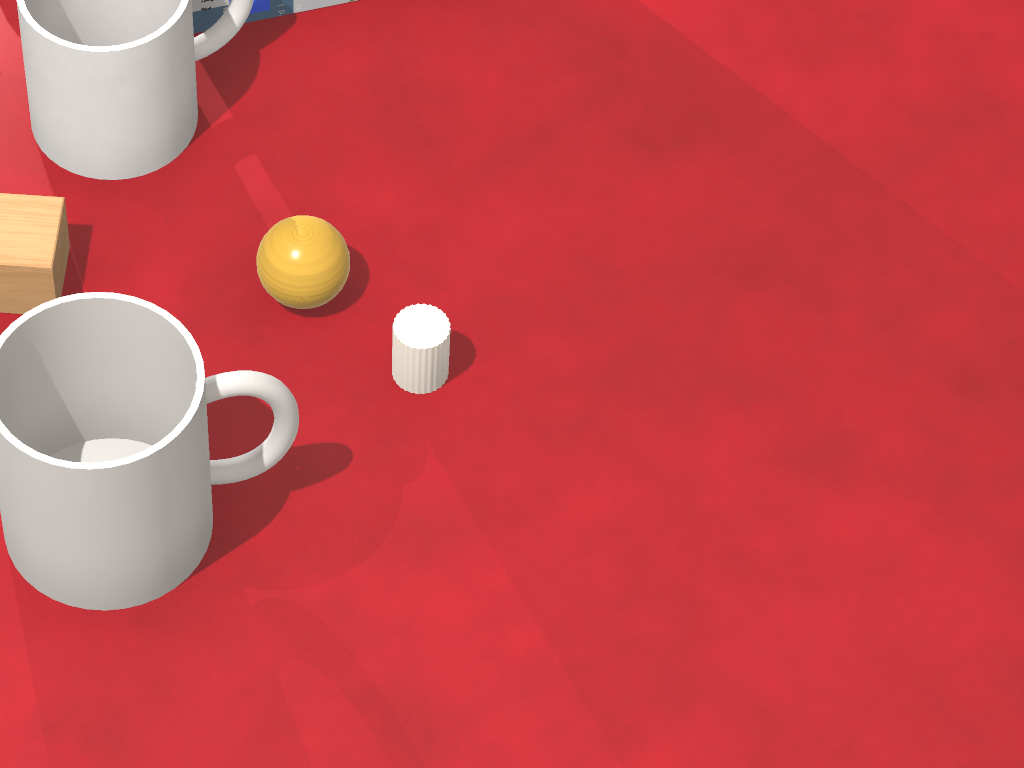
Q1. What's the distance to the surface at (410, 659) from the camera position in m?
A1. 1.25m

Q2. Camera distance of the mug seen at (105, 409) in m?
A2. 1.29m

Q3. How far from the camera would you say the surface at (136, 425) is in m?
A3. 1.30m

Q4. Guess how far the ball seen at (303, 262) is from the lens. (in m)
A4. 1.33m

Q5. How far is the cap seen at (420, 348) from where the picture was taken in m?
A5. 1.31m

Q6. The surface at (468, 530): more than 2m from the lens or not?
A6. nope

